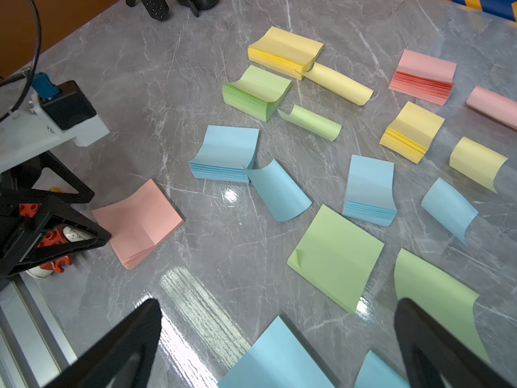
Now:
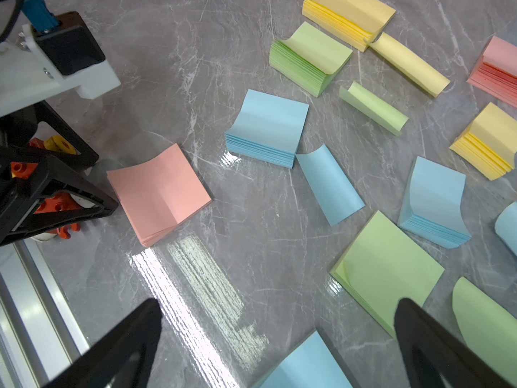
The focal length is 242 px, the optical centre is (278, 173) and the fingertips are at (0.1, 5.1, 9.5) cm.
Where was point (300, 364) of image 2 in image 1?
[266, 348]
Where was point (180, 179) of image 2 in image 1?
[156, 207]
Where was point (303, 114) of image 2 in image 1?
[255, 137]
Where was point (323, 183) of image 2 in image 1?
[276, 190]
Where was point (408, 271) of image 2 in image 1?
[353, 252]
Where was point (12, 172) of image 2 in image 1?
[20, 212]
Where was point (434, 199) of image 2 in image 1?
[371, 187]
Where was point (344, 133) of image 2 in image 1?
[291, 146]
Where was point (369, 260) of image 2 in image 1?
[319, 247]
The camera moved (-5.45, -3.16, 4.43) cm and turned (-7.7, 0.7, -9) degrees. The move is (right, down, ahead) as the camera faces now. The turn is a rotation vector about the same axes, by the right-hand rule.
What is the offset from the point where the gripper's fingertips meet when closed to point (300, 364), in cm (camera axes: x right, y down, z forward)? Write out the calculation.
In image 1: (266, 348)
Lens distortion: small
Corrected for the turn = (266, 348) rotated by (7.7, -0.7, 9) degrees = (241, 299)
Shift in y = 299 - 364 = -65 px
Pixels from centre = 299 - 173 = 126 px
Depth = (focal length * move down - pixels from centre * move ahead) / shift = (242 * (-3.16) - 126 * 4.43) / (-65) = (-764.72 - 558.18) / (-65) = -1322.9 / (-65) = 20.4 cm
Right of the camera: about 1.9 cm
Down from the camera: about 15.1 cm
From the fingertips = (right, down, depth) - fingertips = (1.9, 15.1, 20.4) - (0.1, 5.1, 9.5) = (1.8, 10.0, 10.9) cm
If I closed now, would that point be between the fingertips? no
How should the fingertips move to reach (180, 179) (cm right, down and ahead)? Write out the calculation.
In image 1: (156, 207)
Lens distortion: small
Corrected for the turn = (156, 207) rotated by (7.7, -0.7, 9) degrees = (152, 155)
Shift in x = 152 - 180 = -28 px
Pixels from centre = 152 - 278 = -126 px
Depth = (focal length * move right - pixels from centre * move ahead) / shift = (242 * (-5.45) - (-126) * 4.43) / (-28) = (-1318.9 - (-558.18)) / (-28) = -760.72 / (-28) = 27.2 cm
Right of the camera = (x - centre x) * depth / focal length = (180 - 278) * 27.2 / 242 = -11.0 cm
Down from the camera = (y - centre y) * depth / focal length = (179 - 173) * 27.2 / 242 = 0.7 cm
From the fingertips = (right, down, depth) - fingertips = (-11.0, 0.7, 27.2) - (0.1, 5.1, 9.5) = (-11.1, -4.4, 17.7) cm
If I closed now, would that point be between the fingertips? no
